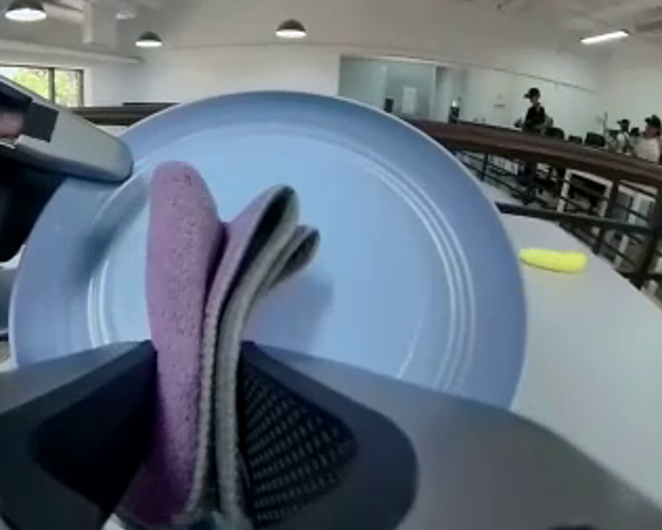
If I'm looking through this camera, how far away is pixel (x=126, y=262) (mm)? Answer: 162
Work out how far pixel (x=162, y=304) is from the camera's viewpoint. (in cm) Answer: 9.4
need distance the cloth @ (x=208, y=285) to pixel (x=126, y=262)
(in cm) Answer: 9.8
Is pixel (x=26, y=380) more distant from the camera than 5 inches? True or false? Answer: false
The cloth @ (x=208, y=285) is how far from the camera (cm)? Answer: 10.2
